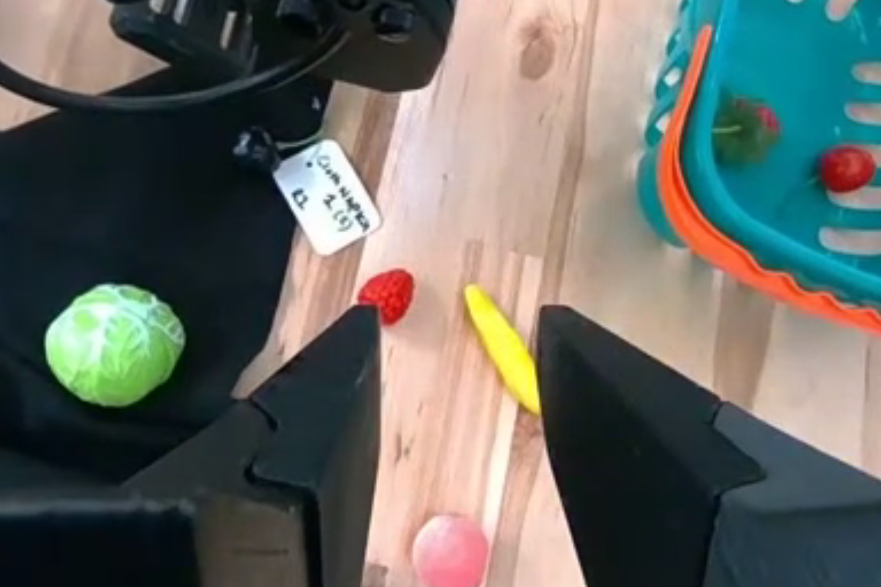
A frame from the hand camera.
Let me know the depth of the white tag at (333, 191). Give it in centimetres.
36.1 centimetres.
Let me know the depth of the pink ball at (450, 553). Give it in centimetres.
31.5 centimetres.
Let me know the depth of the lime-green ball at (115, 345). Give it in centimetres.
29.0 centimetres.
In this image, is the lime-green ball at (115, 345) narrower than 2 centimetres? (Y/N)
N.
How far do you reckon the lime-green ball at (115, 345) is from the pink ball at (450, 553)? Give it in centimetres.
16.4 centimetres.
